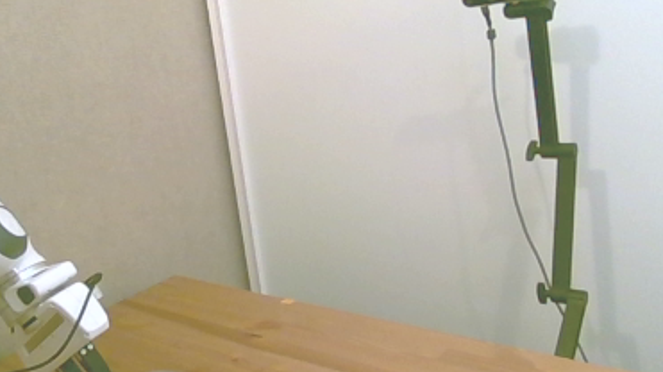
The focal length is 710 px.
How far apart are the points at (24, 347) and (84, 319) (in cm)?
17.1
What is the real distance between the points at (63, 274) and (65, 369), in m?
0.148
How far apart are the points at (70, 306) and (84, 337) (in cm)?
4.2
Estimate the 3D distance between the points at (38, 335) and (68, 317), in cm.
10.2
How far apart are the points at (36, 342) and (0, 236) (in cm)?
19.0
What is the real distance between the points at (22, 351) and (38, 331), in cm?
6.6
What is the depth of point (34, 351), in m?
0.957
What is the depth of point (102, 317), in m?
0.878
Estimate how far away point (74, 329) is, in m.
0.876
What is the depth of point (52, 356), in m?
0.933
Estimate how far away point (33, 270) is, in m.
0.913
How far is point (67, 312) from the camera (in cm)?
86.1
